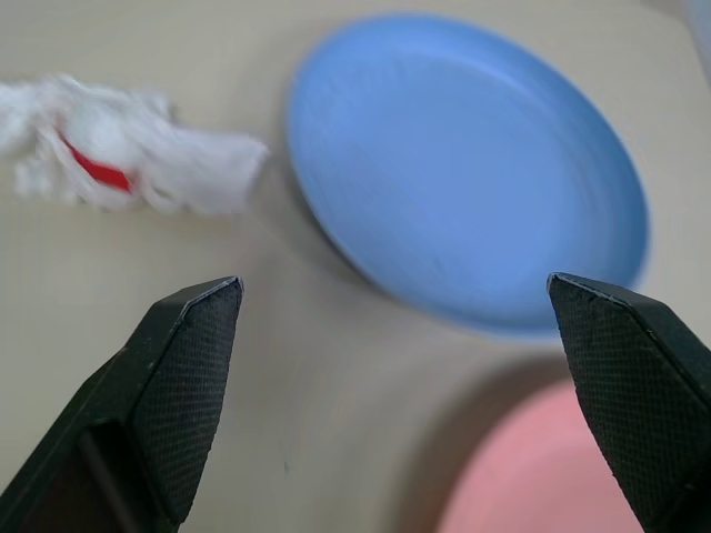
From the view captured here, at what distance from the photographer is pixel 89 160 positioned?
16.4 centimetres

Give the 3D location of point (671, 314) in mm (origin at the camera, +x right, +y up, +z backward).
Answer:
(53, -8, -71)

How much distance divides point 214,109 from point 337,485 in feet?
0.58

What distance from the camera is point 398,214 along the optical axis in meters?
0.21

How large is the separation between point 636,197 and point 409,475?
0.20 m

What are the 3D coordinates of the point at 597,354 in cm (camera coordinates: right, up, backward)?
(4.6, -1.7, -8.2)

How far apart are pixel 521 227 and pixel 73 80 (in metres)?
0.23

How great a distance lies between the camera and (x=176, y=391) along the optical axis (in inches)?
2.63

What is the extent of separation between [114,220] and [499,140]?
8.37 inches

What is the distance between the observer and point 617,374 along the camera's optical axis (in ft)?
0.25

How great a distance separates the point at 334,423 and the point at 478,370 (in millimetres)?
67

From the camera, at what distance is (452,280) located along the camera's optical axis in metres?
0.20

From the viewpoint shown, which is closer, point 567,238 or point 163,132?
point 163,132

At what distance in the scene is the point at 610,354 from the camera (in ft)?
0.25

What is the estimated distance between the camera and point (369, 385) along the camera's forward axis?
0.17 meters

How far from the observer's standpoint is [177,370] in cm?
6.7

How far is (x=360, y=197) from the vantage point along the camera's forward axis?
207 millimetres

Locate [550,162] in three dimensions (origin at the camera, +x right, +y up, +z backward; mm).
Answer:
(123, 63, -268)

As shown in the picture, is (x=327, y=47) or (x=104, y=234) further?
(x=327, y=47)

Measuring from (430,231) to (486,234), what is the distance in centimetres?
3.3

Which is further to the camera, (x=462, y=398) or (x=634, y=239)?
(x=634, y=239)
